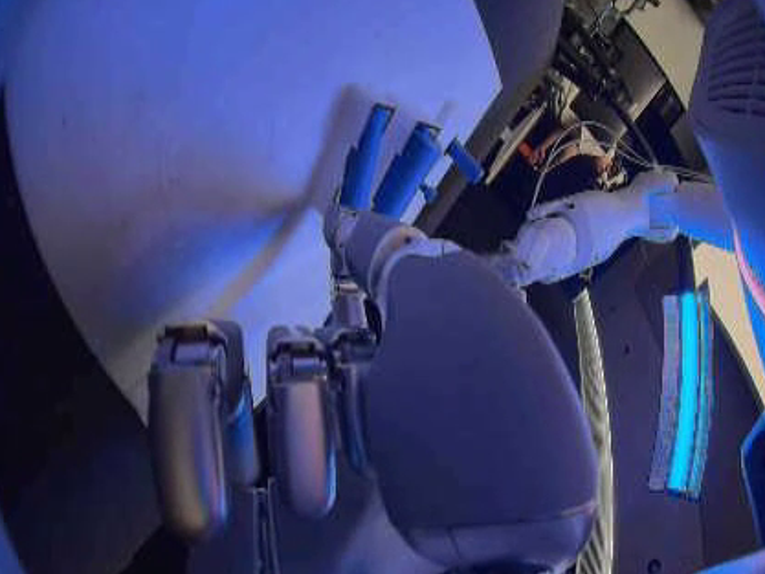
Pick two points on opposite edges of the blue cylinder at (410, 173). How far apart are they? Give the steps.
True size ~ 1.9 cm
Opposite edges: (393, 162), (422, 181)
Size in pixels = sqrt((422 - 393)**2 + (181 - 162)**2) = 35 px
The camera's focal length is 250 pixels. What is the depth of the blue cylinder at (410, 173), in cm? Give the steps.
Distance from the camera = focal length * true size / size in pixels = 250 * 1.9 / 35 = 13.6 cm
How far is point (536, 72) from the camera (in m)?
0.376
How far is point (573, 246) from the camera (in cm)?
36.5
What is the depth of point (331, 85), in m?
0.079
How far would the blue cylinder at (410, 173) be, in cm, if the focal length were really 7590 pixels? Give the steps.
Distance from the camera = focal length * true size / size in pixels = 7590 * 1.9 / 35 = 412.0 cm
